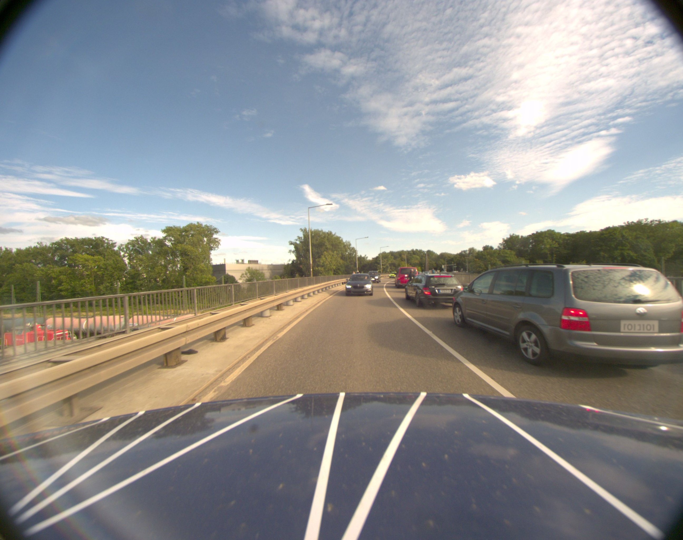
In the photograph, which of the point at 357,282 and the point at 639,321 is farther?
the point at 357,282

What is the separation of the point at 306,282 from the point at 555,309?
66.7 ft

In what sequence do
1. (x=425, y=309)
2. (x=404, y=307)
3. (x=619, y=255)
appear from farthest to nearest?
(x=619, y=255) > (x=404, y=307) > (x=425, y=309)

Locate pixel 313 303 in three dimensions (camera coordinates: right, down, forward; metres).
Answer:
(-1.47, 1.54, 11.87)

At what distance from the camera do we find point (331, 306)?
11.5 m

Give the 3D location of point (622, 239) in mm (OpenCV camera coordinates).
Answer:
(88707, -10493, 76169)

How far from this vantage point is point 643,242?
75659 millimetres

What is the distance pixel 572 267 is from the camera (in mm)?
71729

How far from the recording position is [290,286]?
18.7 meters

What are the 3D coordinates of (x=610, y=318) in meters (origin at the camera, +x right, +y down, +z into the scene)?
(3.41, 0.58, 3.05)

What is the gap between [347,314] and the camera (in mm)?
9099

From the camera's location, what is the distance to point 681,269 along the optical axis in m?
66.7

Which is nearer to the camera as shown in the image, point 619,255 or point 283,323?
point 283,323

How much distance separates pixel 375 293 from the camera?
18.0 meters

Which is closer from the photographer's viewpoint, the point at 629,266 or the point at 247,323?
the point at 247,323

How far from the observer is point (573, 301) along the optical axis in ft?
10.7

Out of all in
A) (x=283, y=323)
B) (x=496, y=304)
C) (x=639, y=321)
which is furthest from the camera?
(x=283, y=323)

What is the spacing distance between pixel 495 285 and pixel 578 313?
5.51 feet

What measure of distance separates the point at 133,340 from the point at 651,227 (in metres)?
128

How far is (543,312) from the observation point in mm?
3630

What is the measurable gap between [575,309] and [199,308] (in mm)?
9842

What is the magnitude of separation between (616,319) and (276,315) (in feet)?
26.9

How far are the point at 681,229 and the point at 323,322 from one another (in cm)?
13221
